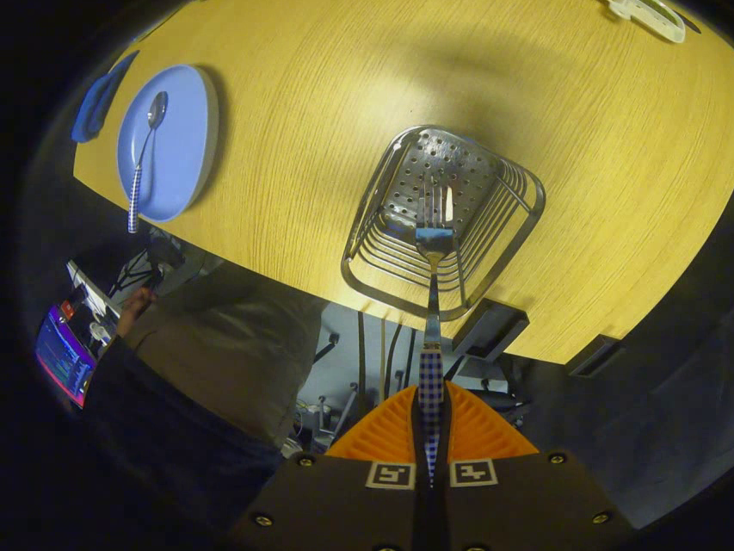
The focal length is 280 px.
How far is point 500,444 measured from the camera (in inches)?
2.88

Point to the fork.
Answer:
[434,298]

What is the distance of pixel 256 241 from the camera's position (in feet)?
0.91

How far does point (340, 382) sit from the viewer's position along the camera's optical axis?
5.463 ft

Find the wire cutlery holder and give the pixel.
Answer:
(384, 276)

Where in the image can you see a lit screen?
(61,358)

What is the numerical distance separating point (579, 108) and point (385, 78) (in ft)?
0.50

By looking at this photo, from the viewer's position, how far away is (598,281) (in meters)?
0.21

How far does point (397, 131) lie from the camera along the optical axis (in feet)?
0.61

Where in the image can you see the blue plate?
[181,139]

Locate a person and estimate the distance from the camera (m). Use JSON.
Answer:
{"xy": [220, 358], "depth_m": 0.371}

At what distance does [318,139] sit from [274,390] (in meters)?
0.41

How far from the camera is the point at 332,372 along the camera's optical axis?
162.9 cm

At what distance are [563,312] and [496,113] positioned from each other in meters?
0.24

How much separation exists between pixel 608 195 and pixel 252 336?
0.53 m

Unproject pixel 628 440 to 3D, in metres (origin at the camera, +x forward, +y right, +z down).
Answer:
(0.348, 0.617, 0.505)

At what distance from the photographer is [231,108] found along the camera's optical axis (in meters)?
0.20

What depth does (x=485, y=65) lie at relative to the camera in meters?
0.14

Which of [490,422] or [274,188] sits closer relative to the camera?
[490,422]

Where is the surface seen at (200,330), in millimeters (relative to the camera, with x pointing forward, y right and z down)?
(392, -277, 97)

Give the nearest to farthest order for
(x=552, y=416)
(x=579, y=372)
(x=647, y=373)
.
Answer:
1. (x=579, y=372)
2. (x=647, y=373)
3. (x=552, y=416)

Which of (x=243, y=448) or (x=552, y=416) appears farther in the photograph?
(x=552, y=416)

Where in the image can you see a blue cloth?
[95, 108]
